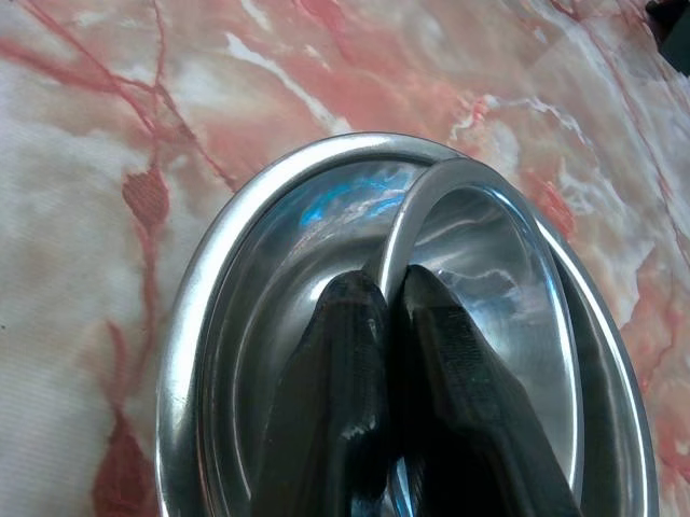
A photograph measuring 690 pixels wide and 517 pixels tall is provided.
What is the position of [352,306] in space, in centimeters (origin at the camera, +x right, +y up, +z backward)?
(0.1, -0.8, -7.3)

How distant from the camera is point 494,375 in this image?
0.063 meters

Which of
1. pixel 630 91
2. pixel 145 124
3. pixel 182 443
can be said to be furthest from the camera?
pixel 630 91

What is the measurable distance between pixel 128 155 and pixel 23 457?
9.1 centimetres

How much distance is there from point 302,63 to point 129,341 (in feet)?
0.487

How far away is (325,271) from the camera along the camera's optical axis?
152 mm

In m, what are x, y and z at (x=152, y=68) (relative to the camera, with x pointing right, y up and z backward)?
(-0.073, 0.071, -0.163)

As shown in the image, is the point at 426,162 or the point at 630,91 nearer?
the point at 426,162

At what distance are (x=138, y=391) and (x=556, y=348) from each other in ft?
0.458

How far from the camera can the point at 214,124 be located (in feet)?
0.546

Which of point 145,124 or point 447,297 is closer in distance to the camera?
point 447,297

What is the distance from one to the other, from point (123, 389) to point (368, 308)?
0.263ft

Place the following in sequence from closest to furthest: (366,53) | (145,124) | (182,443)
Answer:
(182,443)
(145,124)
(366,53)

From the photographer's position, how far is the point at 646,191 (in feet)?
1.196

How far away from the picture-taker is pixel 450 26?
297 millimetres

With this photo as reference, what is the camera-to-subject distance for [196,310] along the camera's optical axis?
0.107 m

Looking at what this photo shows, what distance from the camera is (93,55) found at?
153 millimetres

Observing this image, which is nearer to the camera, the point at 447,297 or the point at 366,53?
the point at 447,297

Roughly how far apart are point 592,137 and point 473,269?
0.875ft

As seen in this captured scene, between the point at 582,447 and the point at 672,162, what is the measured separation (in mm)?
398

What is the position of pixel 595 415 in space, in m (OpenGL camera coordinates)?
(0.090, -0.057, -0.158)

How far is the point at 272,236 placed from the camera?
13.6cm

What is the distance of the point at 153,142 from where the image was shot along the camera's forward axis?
5.94 inches
